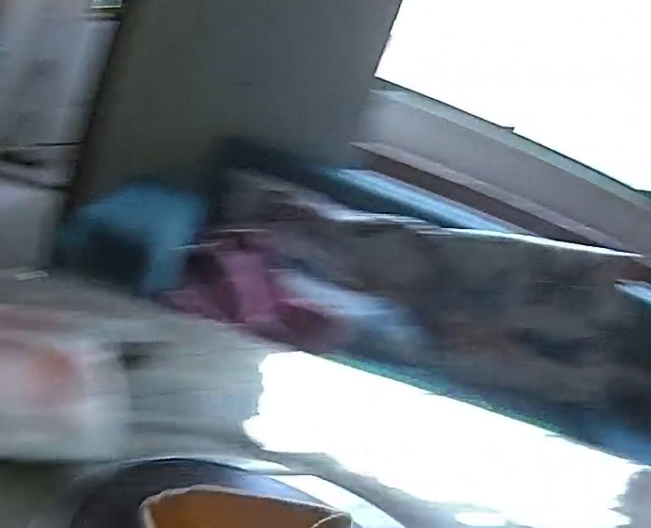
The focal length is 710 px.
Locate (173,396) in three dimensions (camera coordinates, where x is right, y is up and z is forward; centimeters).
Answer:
(-11.8, -10.0, 52.4)

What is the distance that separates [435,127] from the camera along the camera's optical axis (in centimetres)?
268.7

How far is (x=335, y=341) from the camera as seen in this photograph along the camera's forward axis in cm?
155.6

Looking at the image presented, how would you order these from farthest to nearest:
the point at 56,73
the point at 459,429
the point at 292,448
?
the point at 56,73 > the point at 459,429 > the point at 292,448

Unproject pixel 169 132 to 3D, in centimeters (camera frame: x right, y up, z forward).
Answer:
(-46.1, 40.5, 204.9)

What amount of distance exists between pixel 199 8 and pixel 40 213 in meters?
1.484

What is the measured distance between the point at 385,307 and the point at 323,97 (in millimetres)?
675

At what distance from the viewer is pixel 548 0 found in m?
2.701

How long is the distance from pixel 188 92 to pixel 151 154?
21.3 cm

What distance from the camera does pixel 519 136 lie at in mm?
2827

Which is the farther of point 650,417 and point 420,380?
point 650,417

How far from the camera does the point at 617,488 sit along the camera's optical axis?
2.098ft

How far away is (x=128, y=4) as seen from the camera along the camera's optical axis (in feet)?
6.415

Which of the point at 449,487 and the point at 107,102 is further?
the point at 107,102

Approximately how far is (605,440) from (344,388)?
4.544 ft

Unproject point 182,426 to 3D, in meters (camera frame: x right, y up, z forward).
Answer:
(-0.104, -0.115, 0.489)

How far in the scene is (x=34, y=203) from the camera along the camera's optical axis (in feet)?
10.371

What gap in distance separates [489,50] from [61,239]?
206.8 centimetres

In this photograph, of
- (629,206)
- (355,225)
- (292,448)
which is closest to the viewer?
(292,448)

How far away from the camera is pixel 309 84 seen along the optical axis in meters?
2.060

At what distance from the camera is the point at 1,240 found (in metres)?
2.557

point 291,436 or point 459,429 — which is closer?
point 291,436

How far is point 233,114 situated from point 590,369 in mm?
1306
